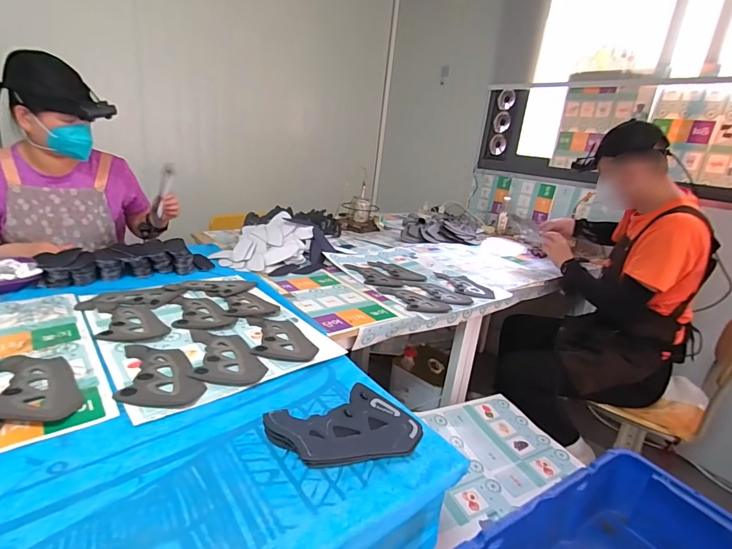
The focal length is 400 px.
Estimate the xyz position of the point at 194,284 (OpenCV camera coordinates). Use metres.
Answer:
(-0.453, 0.028, 1.060)

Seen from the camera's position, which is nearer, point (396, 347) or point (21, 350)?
point (21, 350)

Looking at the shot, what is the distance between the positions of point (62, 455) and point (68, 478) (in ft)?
0.147

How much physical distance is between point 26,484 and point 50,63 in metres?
1.208

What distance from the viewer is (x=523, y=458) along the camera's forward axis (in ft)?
3.770

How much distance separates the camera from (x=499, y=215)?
7.613ft

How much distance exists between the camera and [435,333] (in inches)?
96.16

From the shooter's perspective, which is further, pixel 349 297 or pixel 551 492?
pixel 349 297

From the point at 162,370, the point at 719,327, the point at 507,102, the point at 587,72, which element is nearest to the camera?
the point at 162,370

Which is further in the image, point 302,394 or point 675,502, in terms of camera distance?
point 675,502

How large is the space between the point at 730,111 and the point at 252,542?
7.078ft

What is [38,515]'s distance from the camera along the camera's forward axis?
1.418 ft

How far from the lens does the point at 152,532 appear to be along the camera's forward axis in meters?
0.427

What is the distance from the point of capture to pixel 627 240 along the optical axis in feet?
4.340

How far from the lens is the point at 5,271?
0.930m

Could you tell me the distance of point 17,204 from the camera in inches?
47.39

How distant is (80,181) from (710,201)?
97.89 inches

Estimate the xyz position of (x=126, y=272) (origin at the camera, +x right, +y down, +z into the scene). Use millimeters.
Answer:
(-654, -5, 1094)

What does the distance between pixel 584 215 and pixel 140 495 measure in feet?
7.076

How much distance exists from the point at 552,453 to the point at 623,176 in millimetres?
914

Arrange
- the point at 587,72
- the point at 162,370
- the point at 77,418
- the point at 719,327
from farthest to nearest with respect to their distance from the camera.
the point at 587,72, the point at 719,327, the point at 162,370, the point at 77,418

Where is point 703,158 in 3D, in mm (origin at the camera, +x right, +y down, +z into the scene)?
(1383, -474, 1643)

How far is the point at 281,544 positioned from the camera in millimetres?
431
